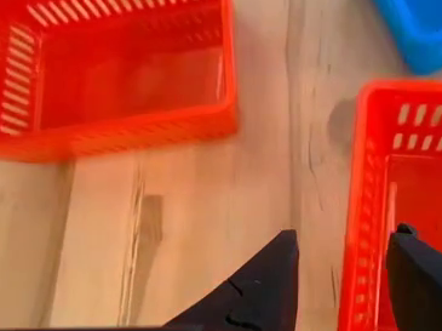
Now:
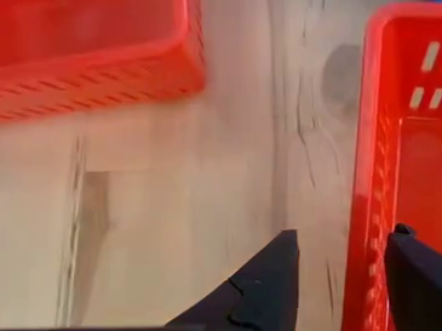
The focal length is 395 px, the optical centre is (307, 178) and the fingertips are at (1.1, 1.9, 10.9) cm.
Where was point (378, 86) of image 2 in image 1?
[365, 135]
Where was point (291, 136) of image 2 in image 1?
[303, 168]
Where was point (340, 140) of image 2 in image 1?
[342, 171]
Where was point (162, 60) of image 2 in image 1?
[213, 114]
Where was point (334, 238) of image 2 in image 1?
[336, 247]
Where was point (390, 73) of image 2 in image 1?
[375, 125]
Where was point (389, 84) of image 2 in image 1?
[374, 133]
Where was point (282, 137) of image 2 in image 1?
[297, 169]
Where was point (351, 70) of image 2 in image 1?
[349, 120]
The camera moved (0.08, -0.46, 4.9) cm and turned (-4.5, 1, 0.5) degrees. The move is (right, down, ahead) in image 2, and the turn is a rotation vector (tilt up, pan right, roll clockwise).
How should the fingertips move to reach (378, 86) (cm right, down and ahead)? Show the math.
In image 1: (365, 135)
Lens distortion: small
With the camera's turn undone = (365, 135) rotated by (4.5, -1, -0.5) degrees = (358, 103)
Parallax in x = 358 − 378 = -20 px
Pixels from centre = 358 − 307 = 51 px
Depth = (focal length × move right − pixels from centre × move ahead) ÷ parallax = (395 × 0.08 − 51 × 4.9) ÷ (-20) = (31.6 − 249.9) ÷ (-20) = -218.3 ÷ (-20) = 10.9 cm
Right of the camera = (x − centre x) × depth ÷ focal length = (378 − 307) × 10.9 ÷ 395 = 2.0 cm
Down from the camera = (y − centre y) × depth ÷ focal length = (86 − 178) × 10.9 ÷ 395 = -2.5 cm
From the fingertips = (right, down, depth) − fingertips = (2.0, -2.5, 10.9) − (1.1, 1.9, 10.9) = (0.9, -4.4, 0.0) cm
Would closing now pinch that exact spot? no
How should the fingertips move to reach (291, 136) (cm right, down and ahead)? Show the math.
In image 1: (303, 168)
Lens distortion: small
With the camera's turn undone = (303, 168) rotated by (4.5, -1, -0.5) degrees = (296, 137)
Parallax in x = 296 − 291 = 5 px, too small to triangulate
Estimated depth ≈ 16.1 cm
Right of the camera = (x − centre x) × depth ÷ focal length = (291 − 307) × 16.1 ÷ 395 = -0.7 cm
Down from the camera = (y − centre y) × depth ÷ focal length = (136 − 178) × 16.1 ÷ 395 = -1.7 cm
From the fingertips = (right, down, depth) − fingertips = (-0.7, -1.7, 16.1) − (1.1, 1.9, 10.9) = (-1.8, -3.6, 5.2) cm
Would closing now pinch that exact spot? no
